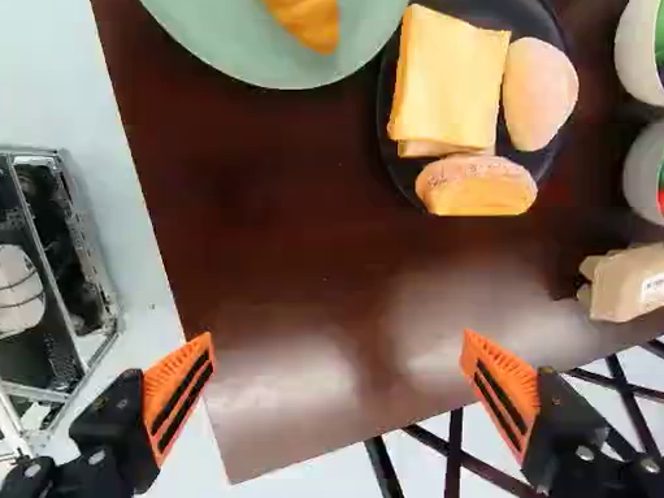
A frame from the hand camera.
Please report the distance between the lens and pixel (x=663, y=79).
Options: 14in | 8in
14in
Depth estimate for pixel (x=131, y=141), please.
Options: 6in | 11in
11in
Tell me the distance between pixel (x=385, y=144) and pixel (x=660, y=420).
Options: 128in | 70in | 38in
128in
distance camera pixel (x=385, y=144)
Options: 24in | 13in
13in
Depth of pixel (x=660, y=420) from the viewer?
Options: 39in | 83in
83in
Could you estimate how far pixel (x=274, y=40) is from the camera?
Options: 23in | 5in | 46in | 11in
11in
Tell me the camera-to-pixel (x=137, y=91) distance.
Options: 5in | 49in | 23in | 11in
11in
